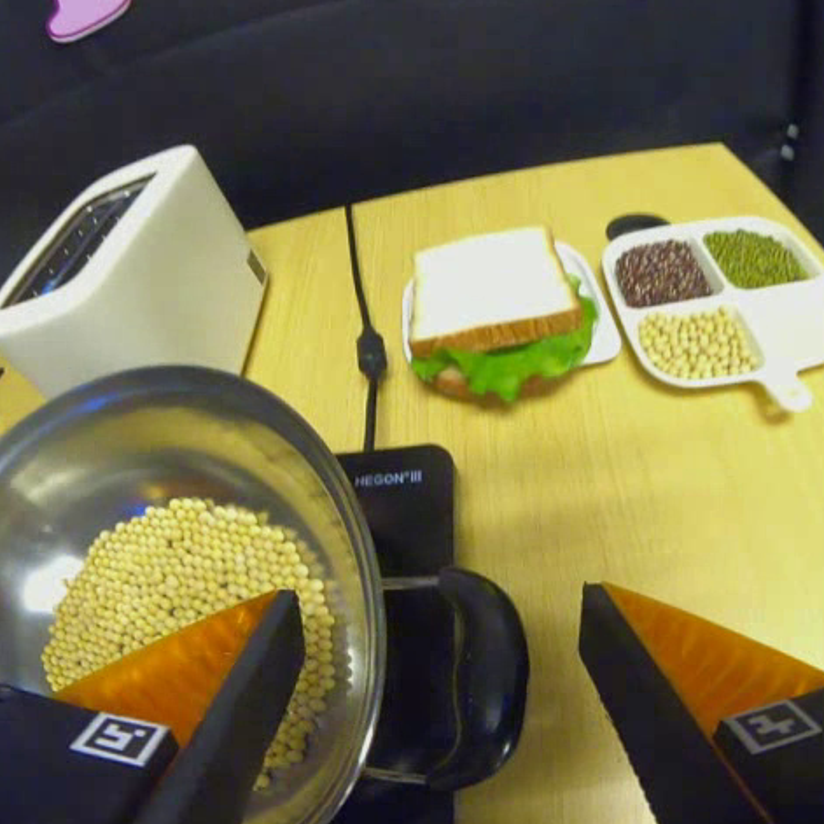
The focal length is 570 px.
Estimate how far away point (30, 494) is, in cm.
24.7
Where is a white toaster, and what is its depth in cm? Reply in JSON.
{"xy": [130, 293], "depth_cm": 30.2}
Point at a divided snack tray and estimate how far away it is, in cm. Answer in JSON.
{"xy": [800, 319], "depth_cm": 30.2}
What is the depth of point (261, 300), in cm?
48.2
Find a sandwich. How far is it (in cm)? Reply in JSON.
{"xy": [504, 314], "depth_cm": 32.5}
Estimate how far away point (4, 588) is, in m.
0.223
